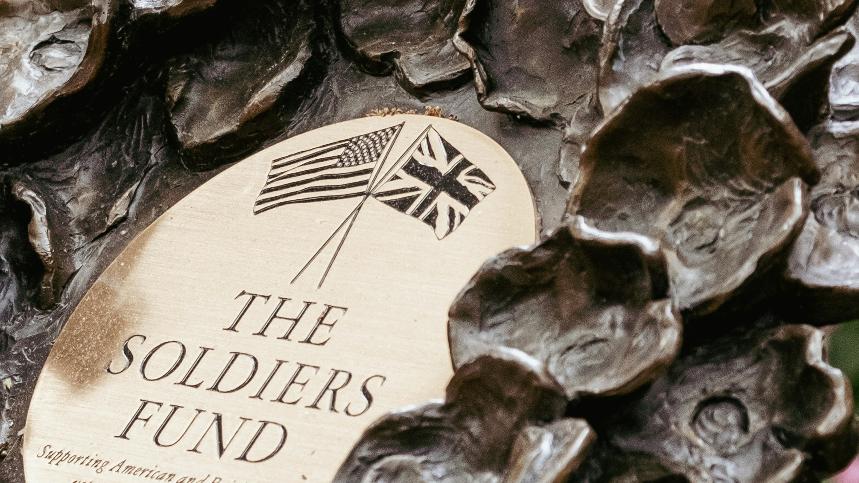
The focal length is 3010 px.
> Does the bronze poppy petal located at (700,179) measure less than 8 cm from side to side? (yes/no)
yes
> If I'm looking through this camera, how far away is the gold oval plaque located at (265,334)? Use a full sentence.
In this image, the depth of the gold oval plaque located at (265,334) is roughly 92.1 cm.
